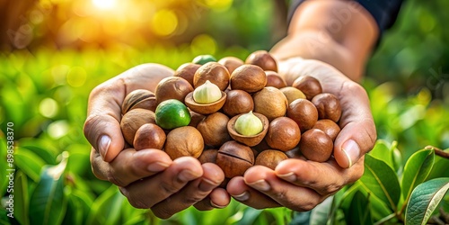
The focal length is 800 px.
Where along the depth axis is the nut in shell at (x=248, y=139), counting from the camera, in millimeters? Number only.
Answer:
511
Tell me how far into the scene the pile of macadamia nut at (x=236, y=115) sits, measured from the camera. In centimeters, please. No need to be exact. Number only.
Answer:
53
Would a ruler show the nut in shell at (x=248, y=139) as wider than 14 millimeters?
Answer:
yes
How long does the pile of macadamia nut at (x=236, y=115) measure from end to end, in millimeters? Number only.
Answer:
143
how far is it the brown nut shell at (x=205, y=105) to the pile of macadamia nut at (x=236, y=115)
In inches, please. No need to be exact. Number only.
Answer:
1
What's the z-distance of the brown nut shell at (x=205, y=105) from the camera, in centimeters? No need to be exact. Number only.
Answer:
52
